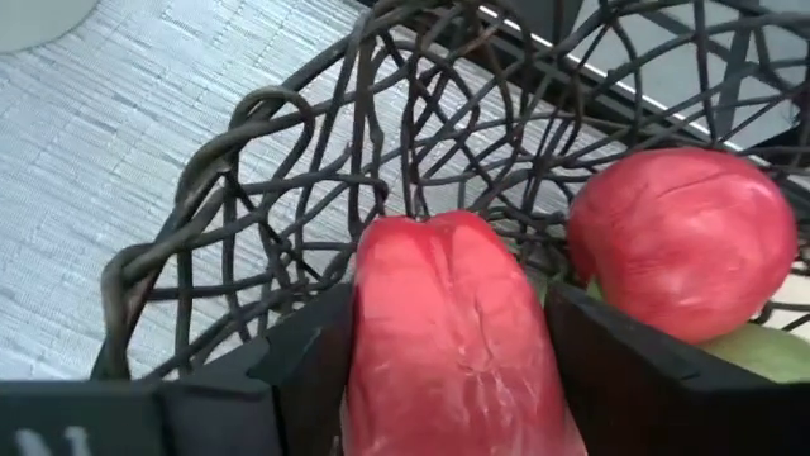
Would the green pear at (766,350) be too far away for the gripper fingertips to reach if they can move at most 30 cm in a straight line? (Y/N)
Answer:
N
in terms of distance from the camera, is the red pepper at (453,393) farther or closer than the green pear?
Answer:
closer
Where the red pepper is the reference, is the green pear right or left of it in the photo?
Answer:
right
